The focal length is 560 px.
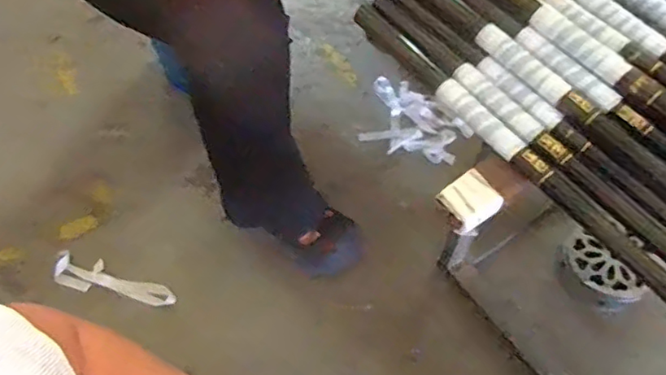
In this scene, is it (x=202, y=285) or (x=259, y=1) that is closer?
(x=259, y=1)

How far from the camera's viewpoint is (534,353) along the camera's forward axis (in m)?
0.854

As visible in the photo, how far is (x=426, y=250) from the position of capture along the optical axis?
2.972ft

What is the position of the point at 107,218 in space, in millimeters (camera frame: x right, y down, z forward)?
(-416, 57, 1017)

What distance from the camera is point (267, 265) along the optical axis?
2.945 feet

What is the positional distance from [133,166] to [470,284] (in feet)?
2.146

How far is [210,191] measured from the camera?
100.8 centimetres

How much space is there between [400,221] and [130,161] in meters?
0.528

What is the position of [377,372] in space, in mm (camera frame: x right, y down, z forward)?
(68, 285, 855)

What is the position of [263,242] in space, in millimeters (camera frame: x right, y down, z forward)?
(-115, 89, 907)

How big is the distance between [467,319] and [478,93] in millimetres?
508

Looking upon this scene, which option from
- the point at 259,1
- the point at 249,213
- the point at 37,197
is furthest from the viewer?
the point at 37,197

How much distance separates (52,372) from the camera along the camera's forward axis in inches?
9.72

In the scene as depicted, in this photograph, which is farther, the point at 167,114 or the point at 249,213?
the point at 167,114

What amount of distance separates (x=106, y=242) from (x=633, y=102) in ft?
2.813

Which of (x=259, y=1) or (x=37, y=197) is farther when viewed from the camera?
(x=37, y=197)

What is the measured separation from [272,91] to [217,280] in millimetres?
318

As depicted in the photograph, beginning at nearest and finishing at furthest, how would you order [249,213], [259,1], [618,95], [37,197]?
[618,95] → [259,1] → [249,213] → [37,197]

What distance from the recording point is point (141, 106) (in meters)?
1.090

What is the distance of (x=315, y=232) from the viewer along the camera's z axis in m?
0.890

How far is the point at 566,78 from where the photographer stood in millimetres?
463

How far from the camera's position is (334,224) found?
2.910 feet

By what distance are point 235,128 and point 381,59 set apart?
0.405 meters
